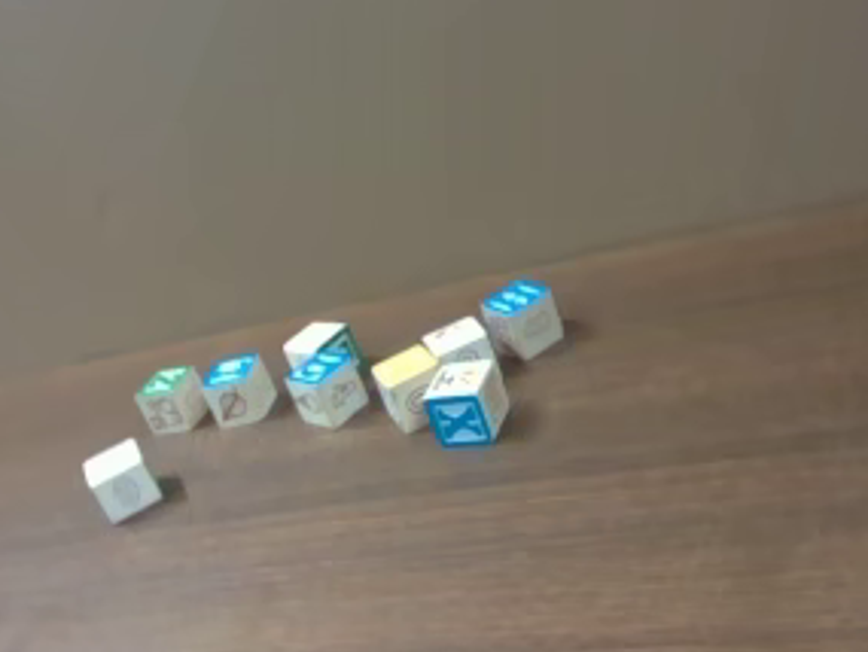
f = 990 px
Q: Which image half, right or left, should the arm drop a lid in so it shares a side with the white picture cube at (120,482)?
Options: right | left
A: left
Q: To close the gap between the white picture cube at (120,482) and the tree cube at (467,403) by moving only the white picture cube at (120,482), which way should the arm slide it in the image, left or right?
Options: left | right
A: right
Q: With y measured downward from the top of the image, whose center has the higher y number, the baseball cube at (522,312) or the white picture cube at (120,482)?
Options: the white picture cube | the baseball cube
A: the white picture cube
